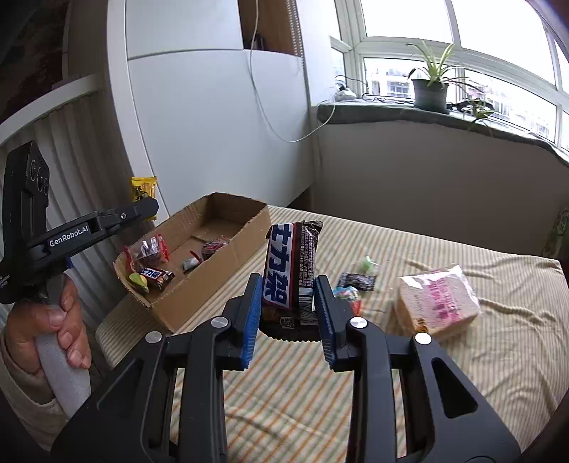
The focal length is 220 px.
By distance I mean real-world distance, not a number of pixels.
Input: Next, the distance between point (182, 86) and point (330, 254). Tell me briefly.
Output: Around 41.7 cm.
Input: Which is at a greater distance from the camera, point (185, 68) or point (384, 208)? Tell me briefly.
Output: The more distant is point (384, 208).
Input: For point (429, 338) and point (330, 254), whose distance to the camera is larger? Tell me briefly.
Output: Point (330, 254) is farther.
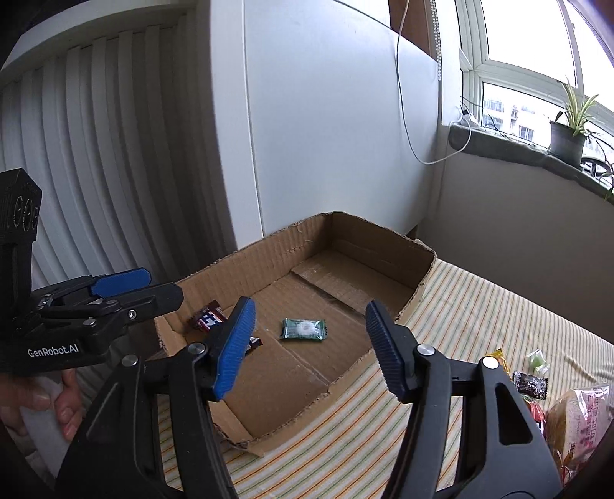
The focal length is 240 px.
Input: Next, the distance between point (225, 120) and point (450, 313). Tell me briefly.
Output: Around 31.3 cm.
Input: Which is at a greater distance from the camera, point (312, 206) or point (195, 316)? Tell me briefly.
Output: The more distant is point (312, 206).
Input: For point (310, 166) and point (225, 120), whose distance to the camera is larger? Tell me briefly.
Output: Point (310, 166) is farther.
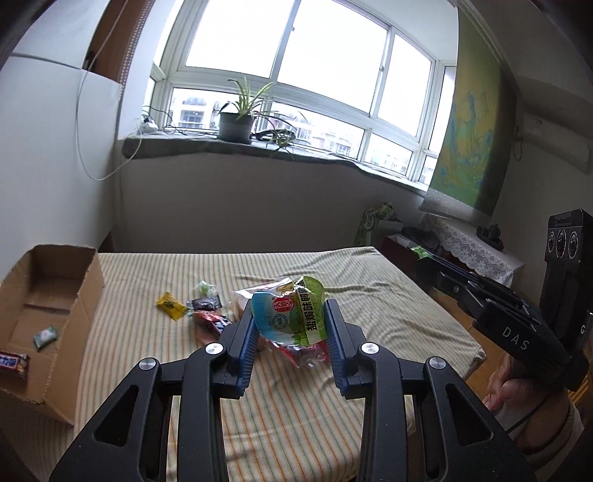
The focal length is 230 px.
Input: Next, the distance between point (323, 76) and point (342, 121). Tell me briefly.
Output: Around 40.3 cm.
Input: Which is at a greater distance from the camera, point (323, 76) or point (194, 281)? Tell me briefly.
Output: The more distant is point (323, 76).
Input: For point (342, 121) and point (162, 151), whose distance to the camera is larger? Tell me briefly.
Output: Point (342, 121) is farther.
